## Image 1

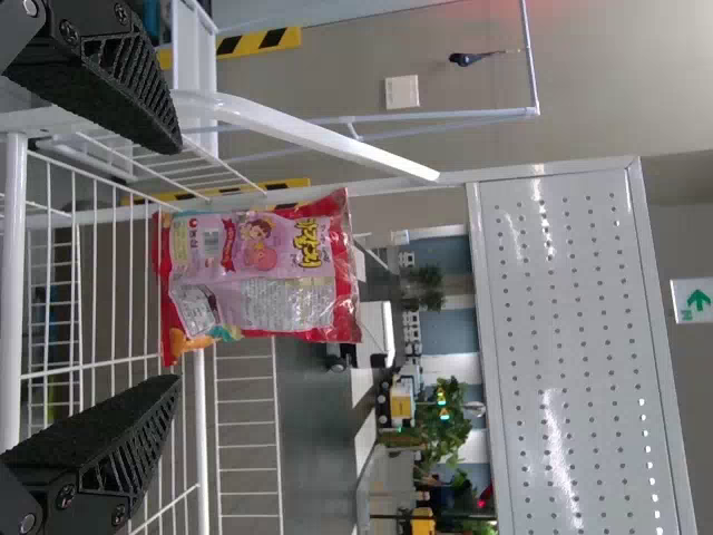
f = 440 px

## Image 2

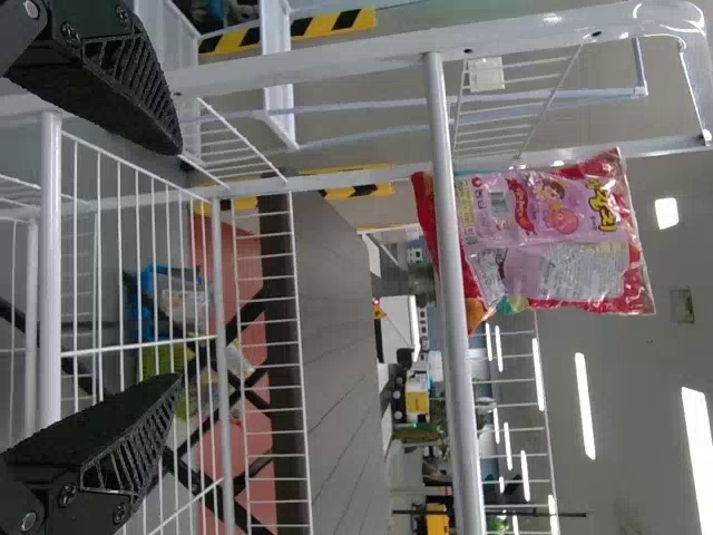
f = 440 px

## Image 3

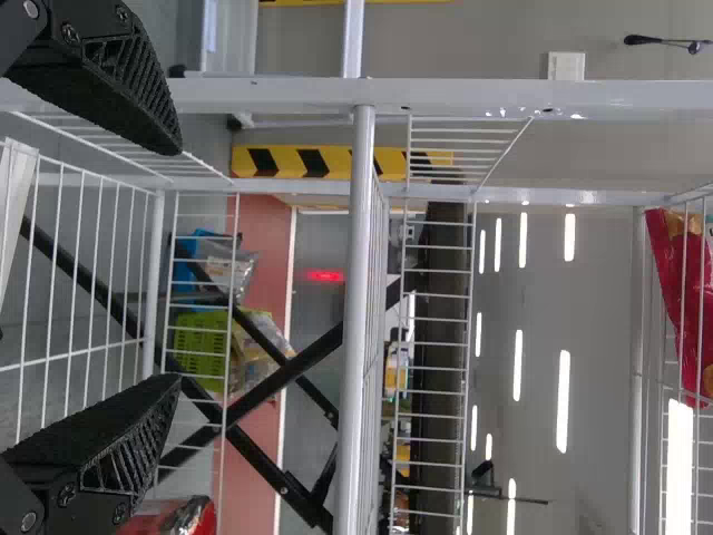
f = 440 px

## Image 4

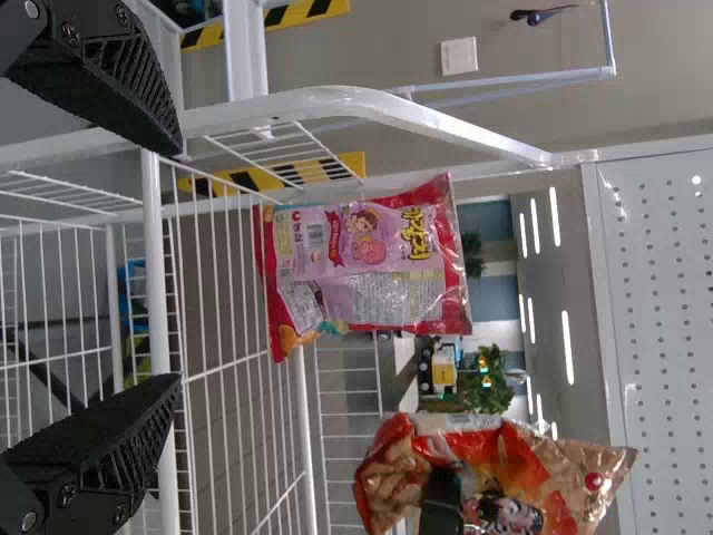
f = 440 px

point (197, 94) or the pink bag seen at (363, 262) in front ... pink bag seen at (363, 262)
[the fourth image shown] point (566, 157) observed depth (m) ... 0.47
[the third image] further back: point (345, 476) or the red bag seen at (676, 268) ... red bag seen at (676, 268)
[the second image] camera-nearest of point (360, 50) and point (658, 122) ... point (360, 50)
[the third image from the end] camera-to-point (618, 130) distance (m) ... 1.42
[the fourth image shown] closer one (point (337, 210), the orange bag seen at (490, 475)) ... orange bag seen at (490, 475)
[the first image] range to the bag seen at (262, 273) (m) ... 0.46
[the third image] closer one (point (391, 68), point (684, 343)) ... point (684, 343)
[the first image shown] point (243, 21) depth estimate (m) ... 1.71
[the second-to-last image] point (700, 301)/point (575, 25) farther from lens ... point (575, 25)
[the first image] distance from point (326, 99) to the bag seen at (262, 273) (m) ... 1.31
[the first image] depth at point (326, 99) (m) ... 1.61
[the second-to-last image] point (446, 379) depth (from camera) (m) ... 0.48
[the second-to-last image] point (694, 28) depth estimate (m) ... 1.39
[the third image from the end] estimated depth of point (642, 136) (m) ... 1.40
